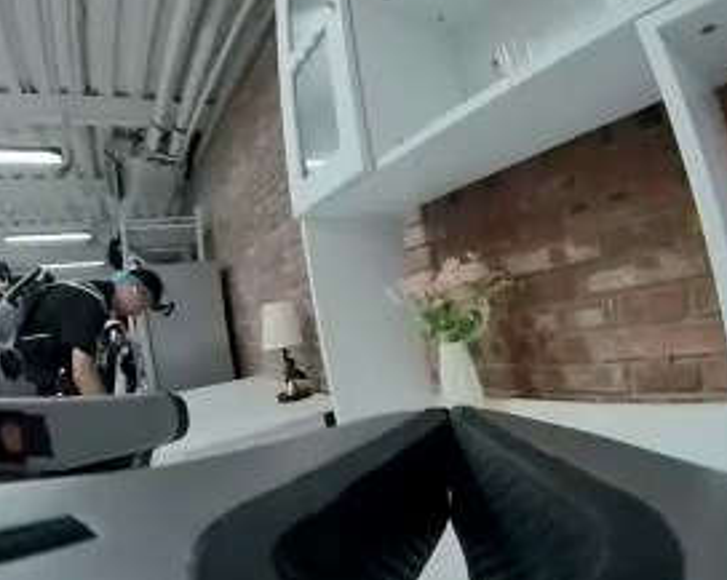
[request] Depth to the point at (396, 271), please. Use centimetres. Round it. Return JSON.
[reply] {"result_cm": 94}
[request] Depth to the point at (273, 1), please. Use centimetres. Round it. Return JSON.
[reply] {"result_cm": 173}
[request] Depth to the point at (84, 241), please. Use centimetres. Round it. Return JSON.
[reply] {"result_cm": 532}
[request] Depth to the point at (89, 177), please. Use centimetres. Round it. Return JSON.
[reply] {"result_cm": 420}
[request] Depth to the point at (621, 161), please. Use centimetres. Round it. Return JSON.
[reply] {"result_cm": 53}
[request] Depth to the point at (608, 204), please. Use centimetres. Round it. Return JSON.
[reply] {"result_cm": 57}
